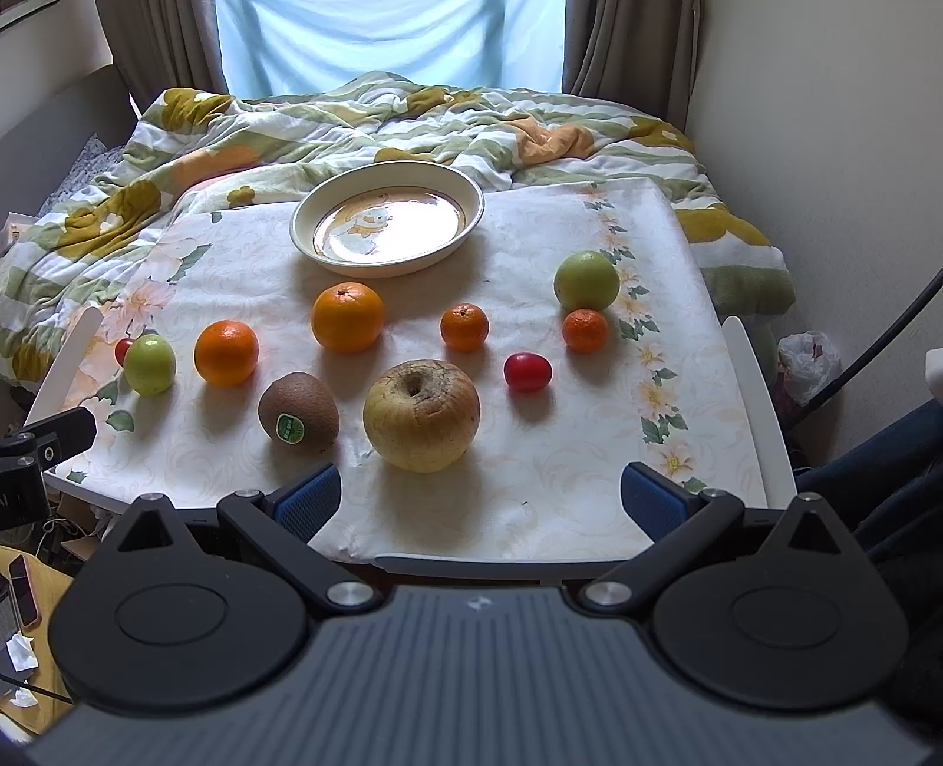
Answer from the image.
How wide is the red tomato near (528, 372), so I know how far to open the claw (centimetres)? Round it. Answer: 4 cm
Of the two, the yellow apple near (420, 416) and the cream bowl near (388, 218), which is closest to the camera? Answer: the yellow apple
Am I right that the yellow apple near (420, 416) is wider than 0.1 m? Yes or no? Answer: no
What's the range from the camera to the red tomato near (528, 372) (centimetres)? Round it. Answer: 31 cm
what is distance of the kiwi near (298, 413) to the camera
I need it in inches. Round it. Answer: 10 in
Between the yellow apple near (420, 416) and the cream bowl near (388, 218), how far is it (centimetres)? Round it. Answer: 28 cm
